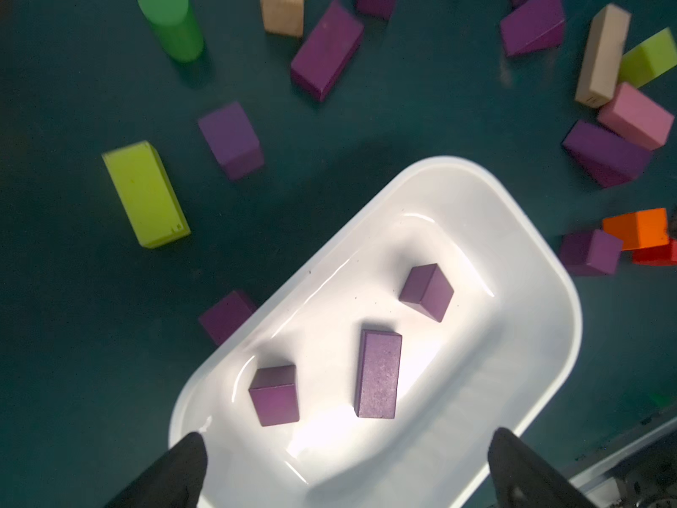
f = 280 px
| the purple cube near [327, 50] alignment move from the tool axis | Left by 14 millimetres / up by 132 millimetres. |
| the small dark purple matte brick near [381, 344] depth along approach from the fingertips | 107 millimetres. |
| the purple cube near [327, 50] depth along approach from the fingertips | 196 millimetres. |
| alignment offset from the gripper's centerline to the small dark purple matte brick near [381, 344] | Right by 26 millimetres / down by 54 millimetres. |
